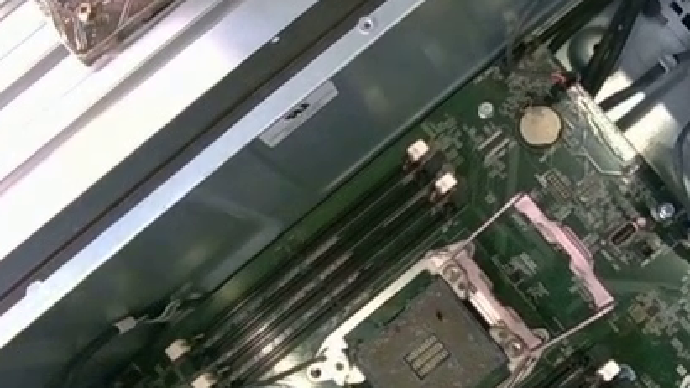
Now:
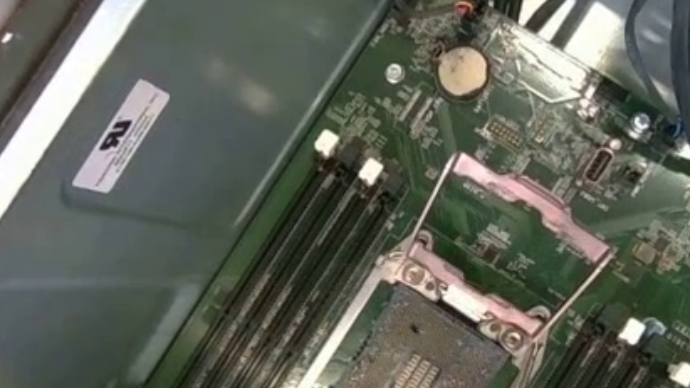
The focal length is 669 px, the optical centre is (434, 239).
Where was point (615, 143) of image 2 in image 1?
[641, 220]
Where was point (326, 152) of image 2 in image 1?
[416, 156]
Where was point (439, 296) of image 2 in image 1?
[466, 296]
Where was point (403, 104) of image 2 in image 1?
[485, 137]
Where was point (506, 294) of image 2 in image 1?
[519, 311]
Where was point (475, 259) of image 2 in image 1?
[504, 276]
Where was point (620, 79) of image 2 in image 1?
[660, 171]
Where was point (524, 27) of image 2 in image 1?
[598, 106]
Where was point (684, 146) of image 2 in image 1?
out of view
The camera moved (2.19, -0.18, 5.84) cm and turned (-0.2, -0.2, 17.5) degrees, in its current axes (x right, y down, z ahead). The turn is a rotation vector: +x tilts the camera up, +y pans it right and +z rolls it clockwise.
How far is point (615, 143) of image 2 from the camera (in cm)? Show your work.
In image 1: (641, 220)
Lens distortion: small
Without the rotation = (641, 220) rotated by (0.2, 0.2, -17.5) degrees = (628, 156)
Shift in x = 628 − 615 = 13 px
Pixels from centre = 628 − 434 = 194 px
Depth = (focal length × move right − pixels from centre × move ahead) ÷ shift = (669 × 2.19 − 194 × 5.84) ÷ 13 = (1465.11 − 1132.96) ÷ 13 = 332.15 ÷ 13 = 25.5 cm
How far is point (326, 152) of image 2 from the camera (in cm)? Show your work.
In image 1: (416, 156)
Lens distortion: small
Without the rotation = (416, 156) rotated by (0.2, 0.2, -17.5) degrees = (394, 163)
Shift in x = 394 − 326 = 68 px
Pixels from centre = 394 − 434 = -40 px
Depth = (focal length × move right − pixels from centre × move ahead) ÷ shift = (669 × 2.19 − (-40) × 5.84) ÷ 68 = (1465.11 − (-233.6)) ÷ 68 = 1698.71 ÷ 68 = 25.0 cm
